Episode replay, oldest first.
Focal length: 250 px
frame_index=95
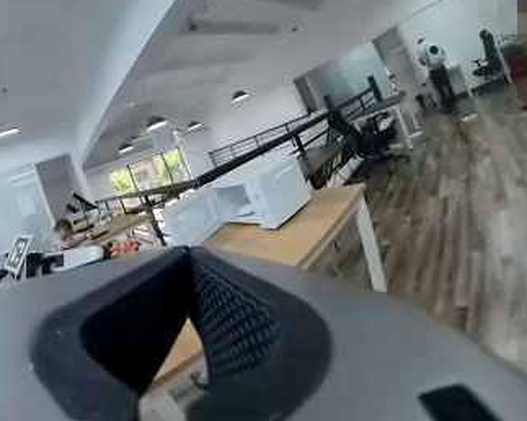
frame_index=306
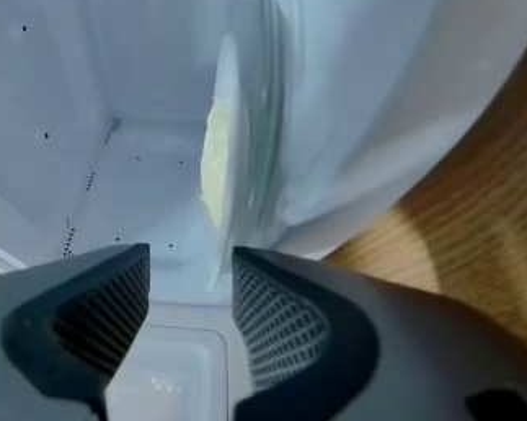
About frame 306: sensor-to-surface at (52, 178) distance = 0.20 m.
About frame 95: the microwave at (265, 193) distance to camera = 1.08 m.
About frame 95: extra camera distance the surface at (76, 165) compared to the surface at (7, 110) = 1.57 m.
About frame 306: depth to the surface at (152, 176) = 0.31 m.
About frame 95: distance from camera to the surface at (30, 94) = 3.22 m.
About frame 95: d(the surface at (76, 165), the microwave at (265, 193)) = 5.59 m.
